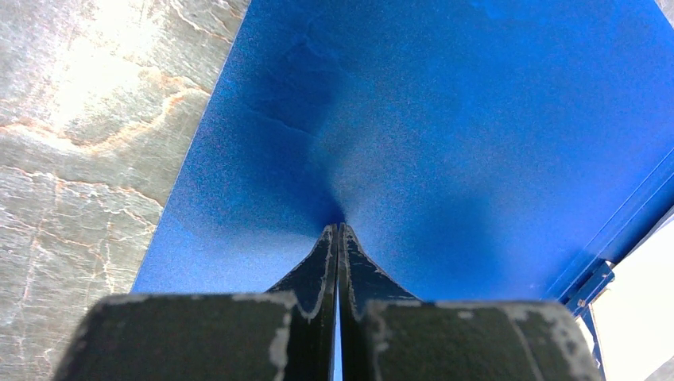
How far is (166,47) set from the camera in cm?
10.2

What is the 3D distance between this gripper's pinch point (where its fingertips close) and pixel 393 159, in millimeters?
40

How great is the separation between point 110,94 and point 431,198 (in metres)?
0.128

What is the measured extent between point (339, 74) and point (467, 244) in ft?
0.368

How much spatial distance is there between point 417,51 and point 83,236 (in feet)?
0.449

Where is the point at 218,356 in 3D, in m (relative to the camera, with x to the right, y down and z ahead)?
(-0.011, 0.015, 0.030)

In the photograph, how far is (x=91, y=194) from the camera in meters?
0.115

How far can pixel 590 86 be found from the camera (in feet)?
0.506

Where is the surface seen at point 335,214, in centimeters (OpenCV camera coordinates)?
(-0.3, 1.0, 14.9)

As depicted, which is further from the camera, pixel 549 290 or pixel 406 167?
pixel 549 290

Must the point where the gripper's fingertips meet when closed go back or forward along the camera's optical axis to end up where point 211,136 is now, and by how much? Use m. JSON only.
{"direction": "back", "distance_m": 0.031}

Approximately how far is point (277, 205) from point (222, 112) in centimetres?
4.2

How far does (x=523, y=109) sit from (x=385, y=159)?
66mm

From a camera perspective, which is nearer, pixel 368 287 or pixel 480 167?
pixel 368 287

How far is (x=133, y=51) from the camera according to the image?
10.0 centimetres

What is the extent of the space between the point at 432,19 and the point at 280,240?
0.341 feet

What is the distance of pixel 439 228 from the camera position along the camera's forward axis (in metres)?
0.169

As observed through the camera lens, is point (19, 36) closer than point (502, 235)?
Yes

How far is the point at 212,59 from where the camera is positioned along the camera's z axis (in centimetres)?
10.7

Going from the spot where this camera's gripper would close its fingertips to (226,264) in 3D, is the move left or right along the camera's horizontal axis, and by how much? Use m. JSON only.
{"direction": "left", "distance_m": 0.047}

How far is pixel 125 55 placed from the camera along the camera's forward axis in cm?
10.0

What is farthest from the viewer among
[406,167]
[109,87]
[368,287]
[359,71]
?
[406,167]

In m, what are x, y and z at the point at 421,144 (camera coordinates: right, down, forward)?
(0.033, -0.020, 0.144)

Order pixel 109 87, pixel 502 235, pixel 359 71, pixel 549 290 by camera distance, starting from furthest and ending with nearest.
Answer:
1. pixel 549 290
2. pixel 502 235
3. pixel 359 71
4. pixel 109 87

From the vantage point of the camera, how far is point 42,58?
0.310 ft

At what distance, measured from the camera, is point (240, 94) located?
0.376ft

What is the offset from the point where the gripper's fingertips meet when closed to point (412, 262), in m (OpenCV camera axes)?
(0.038, 0.017, 0.026)
